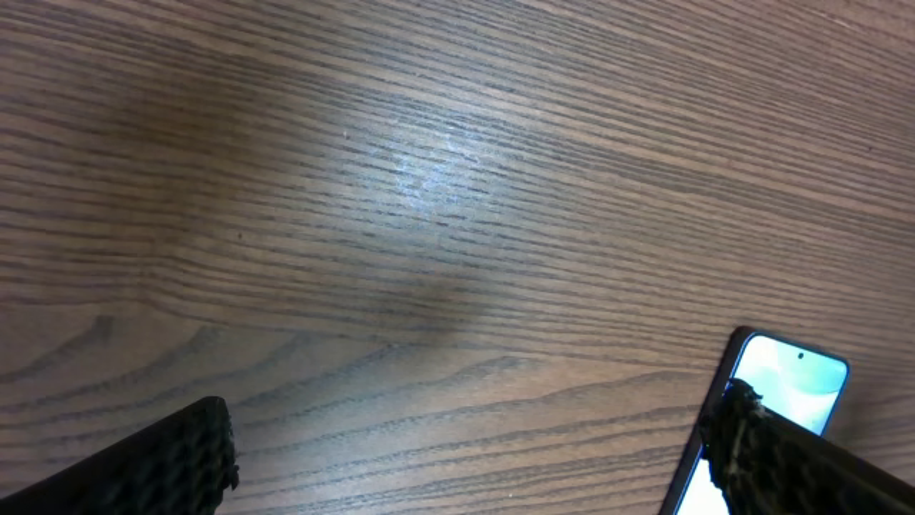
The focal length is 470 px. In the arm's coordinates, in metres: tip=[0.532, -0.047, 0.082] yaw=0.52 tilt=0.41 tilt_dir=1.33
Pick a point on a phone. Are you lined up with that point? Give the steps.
Phone: pixel (795, 374)
Spot straight below the gripper: (391, 311)
Error right in the picture ≈ 0.201 m
Error up in the picture ≈ -0.044 m
Picture right, in the arm's axes = (cos(yaw), sin(yaw)) = (cos(0.52), sin(0.52)) = (0.868, 0.497)
Picture up, in the arm's axes = (-sin(yaw), cos(yaw)) = (-0.497, 0.868)
Move = error right × picture right + error up × picture up = 0.201 × (0.868, 0.497) + (-0.044) × (-0.497, 0.868) = (0.196, 0.062) m
Target = tip + move = (0.532, -0.047) + (0.196, 0.062) = (0.728, 0.015) m
Distance to move = √(0.196² + 0.062²) = 0.206 m
Lined up (within 0.02 m)? 0.206 ≥ 0.02, so no
